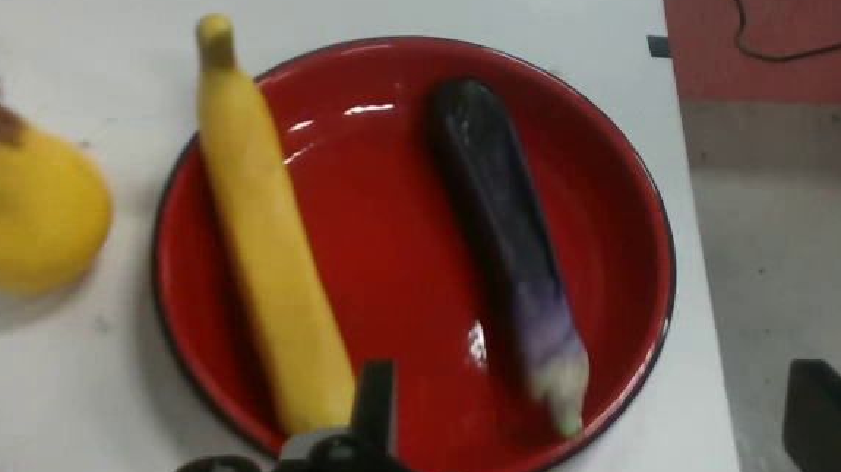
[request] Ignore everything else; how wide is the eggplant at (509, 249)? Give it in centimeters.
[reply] 3.7 cm.
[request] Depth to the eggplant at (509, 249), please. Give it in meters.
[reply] 0.421 m.
